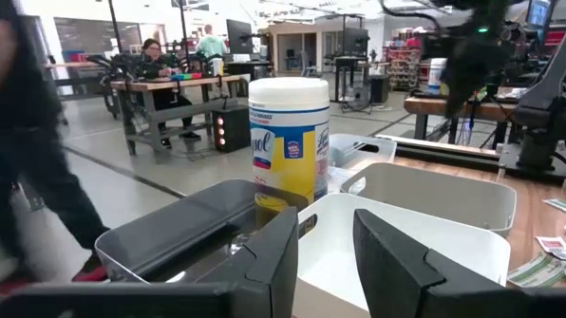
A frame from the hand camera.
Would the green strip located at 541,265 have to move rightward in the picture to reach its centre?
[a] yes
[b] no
b
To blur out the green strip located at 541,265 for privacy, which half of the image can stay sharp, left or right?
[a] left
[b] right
a
